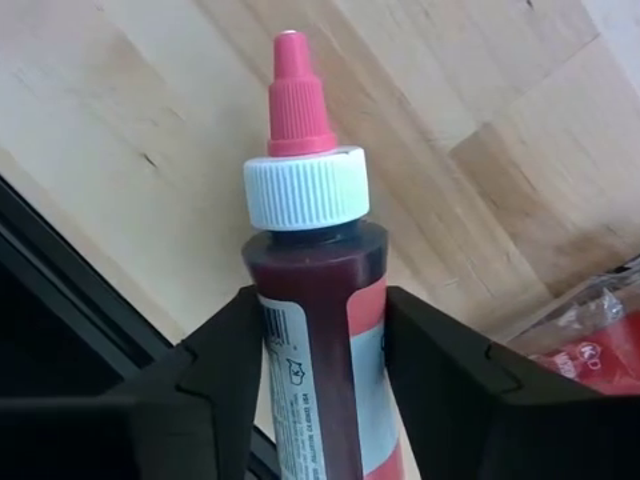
<question>Do you know how wide the white cap at (x=308, y=188) is, in millimeters? Number only.</question>
<answer>14</answer>
<question>Do you know how wide the pink cap at (x=302, y=134) is, in millimeters? Number only.</question>
<answer>11</answer>
<question>longest dimension the pink cap at (x=302, y=134)
Answer in millimeters. Number only.</question>
<answer>25</answer>
<question>Camera distance of the white cap at (x=308, y=188), in millimeters? Number only.</question>
<answer>86</answer>
